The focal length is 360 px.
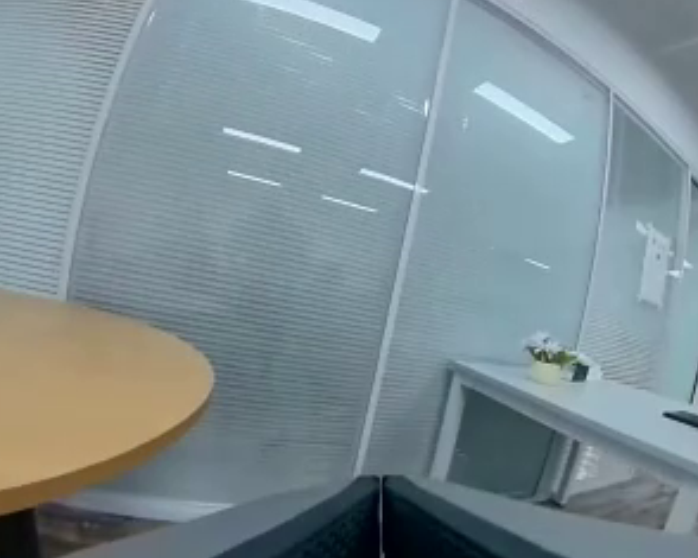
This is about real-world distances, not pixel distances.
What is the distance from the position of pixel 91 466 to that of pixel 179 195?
96.0 centimetres

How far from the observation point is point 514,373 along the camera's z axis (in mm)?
1250

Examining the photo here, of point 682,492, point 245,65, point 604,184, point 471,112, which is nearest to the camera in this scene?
point 682,492

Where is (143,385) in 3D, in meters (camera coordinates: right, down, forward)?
(-0.305, 0.153, 0.482)

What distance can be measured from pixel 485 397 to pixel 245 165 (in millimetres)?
1305

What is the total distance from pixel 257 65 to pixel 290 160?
35.3 cm

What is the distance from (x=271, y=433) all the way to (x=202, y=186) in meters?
0.853

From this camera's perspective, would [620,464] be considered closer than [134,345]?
No

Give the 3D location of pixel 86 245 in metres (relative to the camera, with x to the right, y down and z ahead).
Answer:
(-0.810, -0.113, 0.990)

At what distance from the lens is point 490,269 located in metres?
1.410

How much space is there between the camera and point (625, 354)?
174.4cm

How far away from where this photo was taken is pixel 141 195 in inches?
40.82

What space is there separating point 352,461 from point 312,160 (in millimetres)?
1106

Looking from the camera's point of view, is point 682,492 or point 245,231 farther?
point 245,231

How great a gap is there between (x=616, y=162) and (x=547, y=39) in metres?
0.768

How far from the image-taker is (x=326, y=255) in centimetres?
121.5

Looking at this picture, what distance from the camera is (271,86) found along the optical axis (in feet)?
3.730

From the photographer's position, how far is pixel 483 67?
1375 mm

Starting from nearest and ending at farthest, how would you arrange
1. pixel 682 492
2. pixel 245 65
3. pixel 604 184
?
pixel 682 492 → pixel 245 65 → pixel 604 184

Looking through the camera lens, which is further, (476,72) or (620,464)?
(620,464)

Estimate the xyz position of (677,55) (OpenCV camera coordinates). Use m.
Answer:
(2.425, -1.766, 1.859)

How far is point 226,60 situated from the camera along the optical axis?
1.089 meters

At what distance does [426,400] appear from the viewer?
1.342 meters
